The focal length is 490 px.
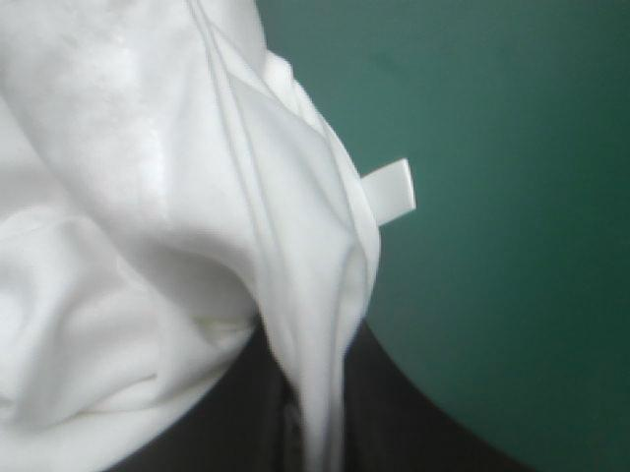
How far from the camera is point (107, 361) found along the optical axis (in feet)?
0.423

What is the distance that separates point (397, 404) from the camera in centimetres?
7.5

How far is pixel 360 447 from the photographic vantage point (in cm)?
6.4

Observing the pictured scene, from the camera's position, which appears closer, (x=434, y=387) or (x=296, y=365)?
(x=296, y=365)

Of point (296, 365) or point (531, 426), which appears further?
point (531, 426)

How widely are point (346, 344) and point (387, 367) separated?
0.035ft

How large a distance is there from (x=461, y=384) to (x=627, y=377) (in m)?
0.055

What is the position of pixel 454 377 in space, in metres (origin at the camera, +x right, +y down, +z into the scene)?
(0.045, 0.052, 0.154)

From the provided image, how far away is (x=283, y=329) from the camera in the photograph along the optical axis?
9.8cm

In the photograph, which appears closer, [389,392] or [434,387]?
[389,392]

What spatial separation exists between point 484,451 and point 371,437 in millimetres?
14

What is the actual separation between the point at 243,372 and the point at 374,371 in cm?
2.3

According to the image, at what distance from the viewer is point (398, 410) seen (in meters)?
0.073

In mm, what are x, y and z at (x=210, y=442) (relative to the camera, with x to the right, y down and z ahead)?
(-13, 30, 65)

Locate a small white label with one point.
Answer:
(390,188)

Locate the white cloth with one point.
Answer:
(149, 197)

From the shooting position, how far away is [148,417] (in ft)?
0.415

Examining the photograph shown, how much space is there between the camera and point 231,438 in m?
0.066

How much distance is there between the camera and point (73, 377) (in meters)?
0.126
